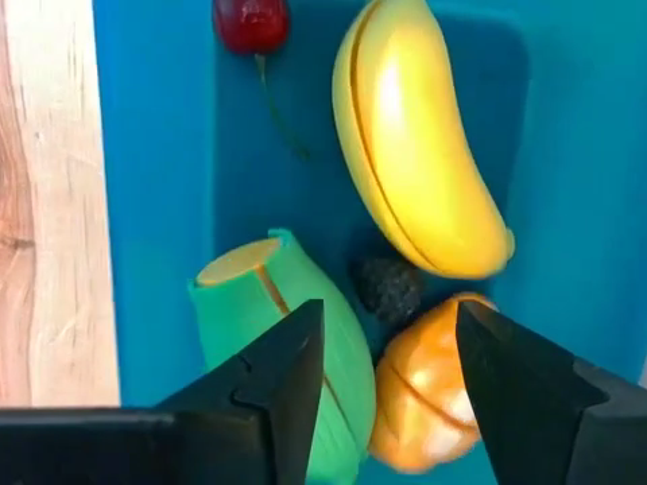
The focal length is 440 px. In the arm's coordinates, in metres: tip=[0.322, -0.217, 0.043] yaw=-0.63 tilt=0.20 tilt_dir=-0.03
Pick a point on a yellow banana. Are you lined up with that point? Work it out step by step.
Yellow banana: pixel (414, 173)
Going straight down, the gripper lands at: (365, 267)
Offset right in the picture ~ 0.009 m
Offset up in the picture ~ 0.036 m
Picture right, in the arm's axes = (cos(yaw), sin(yaw)) = (cos(-0.63), sin(-0.63)) = (0.808, -0.589)
Picture up, in the arm's axes = (-sin(yaw), cos(yaw)) = (0.589, 0.808)
Move = offset right * picture right + offset up * picture up = 0.009 * (0.808, -0.589) + 0.036 * (0.589, 0.808) = (0.028, 0.024) m
Goal = tip + move = (0.322, -0.217) + (0.028, 0.024) = (0.350, -0.193) m
Distance to move = sqrt(0.028**2 + 0.024**2) = 0.037 m
Lined up (within 0.02 m)? 0.037 >= 0.02, so no
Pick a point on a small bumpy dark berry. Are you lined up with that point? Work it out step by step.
Small bumpy dark berry: pixel (387, 278)
Going straight down, the gripper lands at: (365, 267)
Offset right in the picture ~ 0.007 m
Offset up in the picture ~ -0.003 m
Picture right, in the arm's axes = (cos(yaw), sin(yaw)) = (cos(-0.63), sin(-0.63)) = (0.808, -0.589)
Picture up, in the arm's axes = (-sin(yaw), cos(yaw)) = (0.589, 0.808)
Move = offset right * picture right + offset up * picture up = 0.007 * (0.808, -0.589) + (-0.003) * (0.589, 0.808) = (0.004, -0.007) m
Goal = tip + move = (0.322, -0.217) + (0.004, -0.007) = (0.326, -0.224) m
Distance to move = sqrt(0.004**2 + (-0.007)**2) = 0.008 m
Lined up (within 0.02 m)? 0.008 < 0.02, so yes
